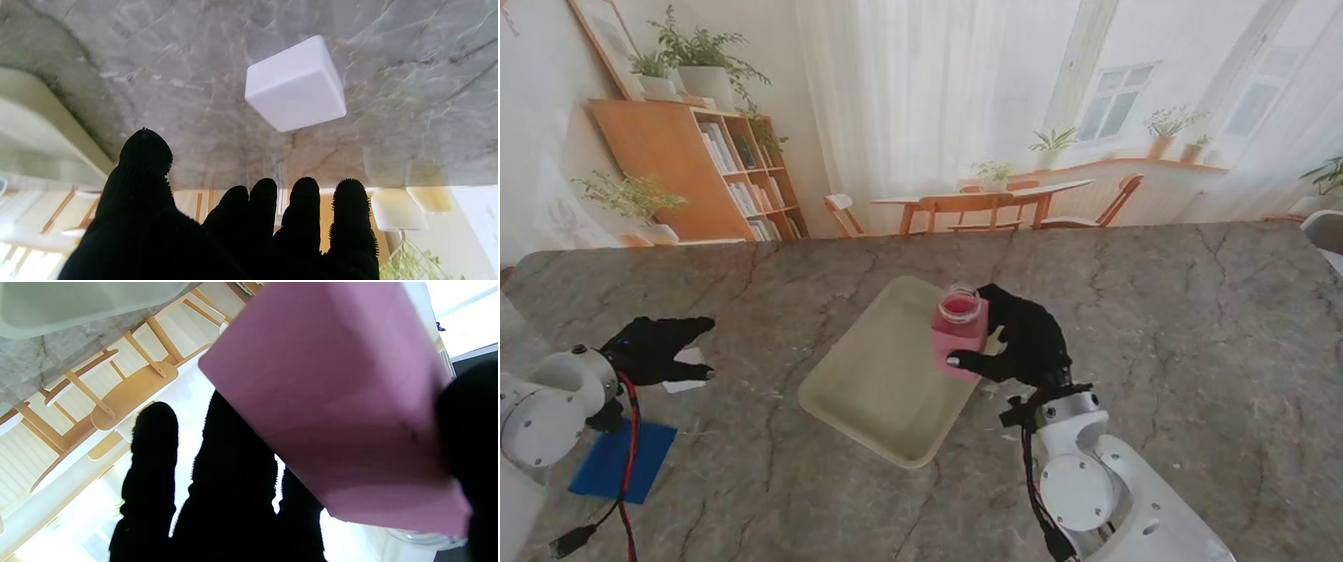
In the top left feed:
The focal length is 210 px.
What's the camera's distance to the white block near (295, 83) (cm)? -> 13.6 cm
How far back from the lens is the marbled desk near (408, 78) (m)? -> 0.161 m
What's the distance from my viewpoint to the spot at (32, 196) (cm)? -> 76.5 cm
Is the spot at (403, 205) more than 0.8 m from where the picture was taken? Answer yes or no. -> no
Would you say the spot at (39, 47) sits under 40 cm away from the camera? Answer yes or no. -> yes
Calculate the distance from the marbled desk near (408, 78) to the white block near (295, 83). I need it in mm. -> 97 mm
